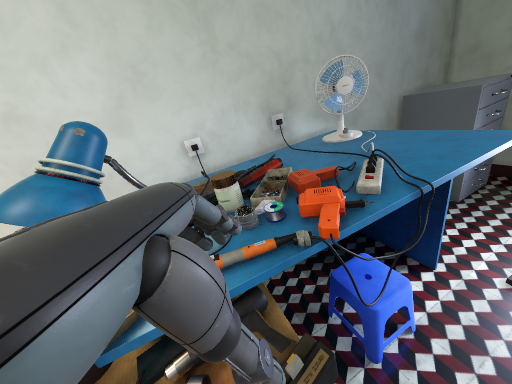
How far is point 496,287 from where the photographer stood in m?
0.915

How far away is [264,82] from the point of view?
1.092 m

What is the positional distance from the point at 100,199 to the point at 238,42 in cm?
103.5

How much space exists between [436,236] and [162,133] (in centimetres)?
146.7

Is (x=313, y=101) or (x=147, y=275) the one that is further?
(x=313, y=101)

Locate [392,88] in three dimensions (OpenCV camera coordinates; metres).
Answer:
(1.061, -0.805, 1.511)

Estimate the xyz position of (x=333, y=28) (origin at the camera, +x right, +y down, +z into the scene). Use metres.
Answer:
(0.467, -0.986, 1.172)

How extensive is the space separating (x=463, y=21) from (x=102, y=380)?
282.4 centimetres

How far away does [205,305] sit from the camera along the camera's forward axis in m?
0.084

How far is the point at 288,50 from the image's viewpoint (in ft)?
3.600

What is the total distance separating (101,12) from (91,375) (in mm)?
1147

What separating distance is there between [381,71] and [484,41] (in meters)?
0.879

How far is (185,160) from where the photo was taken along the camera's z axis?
103.5 centimetres

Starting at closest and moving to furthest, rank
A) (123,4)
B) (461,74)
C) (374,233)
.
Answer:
(123,4)
(374,233)
(461,74)

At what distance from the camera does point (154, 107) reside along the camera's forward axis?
913 millimetres

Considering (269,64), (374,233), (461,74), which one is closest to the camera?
(269,64)

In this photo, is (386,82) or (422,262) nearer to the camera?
(422,262)

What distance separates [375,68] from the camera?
138.8 cm

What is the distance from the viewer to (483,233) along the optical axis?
1196 millimetres

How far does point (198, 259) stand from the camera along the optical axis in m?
0.087

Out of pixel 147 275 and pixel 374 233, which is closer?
pixel 147 275

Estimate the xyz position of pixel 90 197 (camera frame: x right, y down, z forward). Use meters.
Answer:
(-0.245, 0.008, 0.288)

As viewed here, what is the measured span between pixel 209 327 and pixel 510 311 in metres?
1.394
